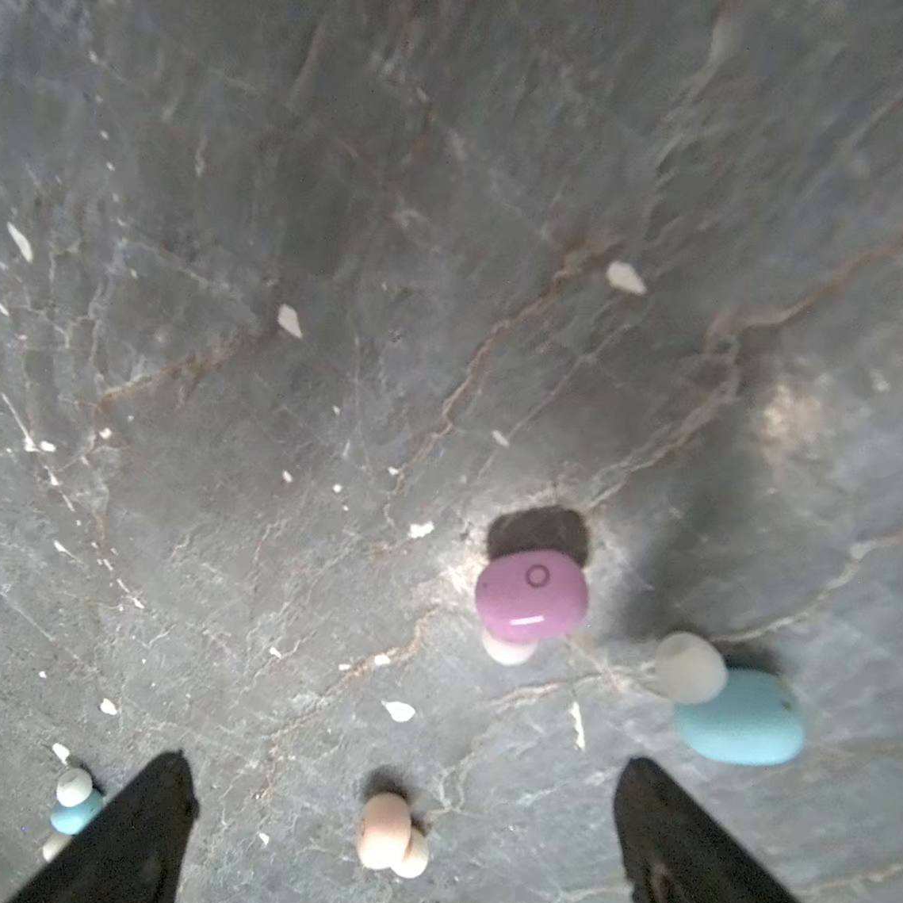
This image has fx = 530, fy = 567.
Q1. Robot, is the lilac oval charging case located at <531, 586> under 7 centimetres from your finger tips? (yes/no)
A1. yes

